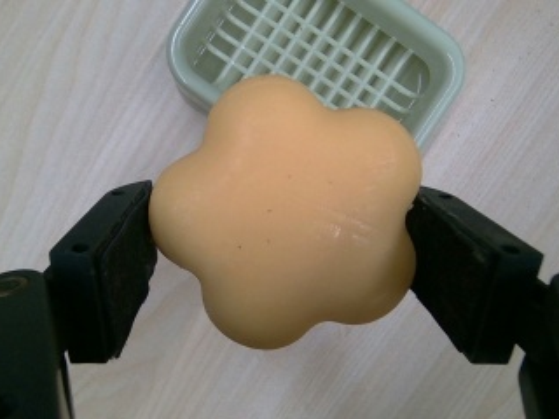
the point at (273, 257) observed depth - 7 cm
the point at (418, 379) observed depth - 21 cm
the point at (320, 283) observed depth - 8 cm
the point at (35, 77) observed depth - 19 cm
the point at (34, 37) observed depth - 19 cm
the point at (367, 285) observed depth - 8 cm
